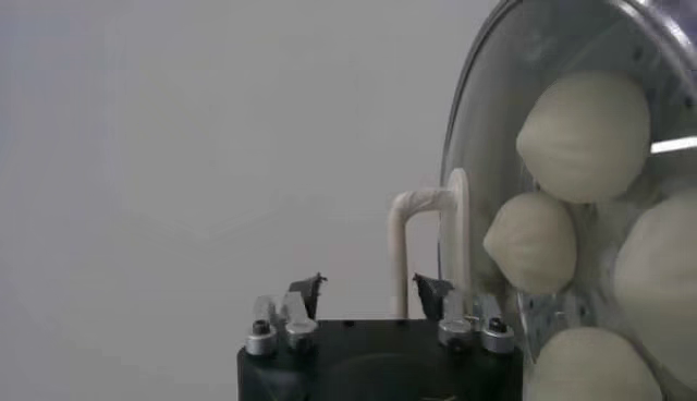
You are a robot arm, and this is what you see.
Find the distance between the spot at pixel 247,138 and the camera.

It's about 0.506 m away.

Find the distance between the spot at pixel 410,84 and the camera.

It's about 0.507 m away.

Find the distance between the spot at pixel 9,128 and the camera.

It's about 0.500 m away.

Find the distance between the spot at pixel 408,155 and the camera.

It's about 0.512 m away.

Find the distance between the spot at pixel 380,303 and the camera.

It's about 0.510 m away.

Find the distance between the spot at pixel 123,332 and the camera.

It's about 0.504 m away.

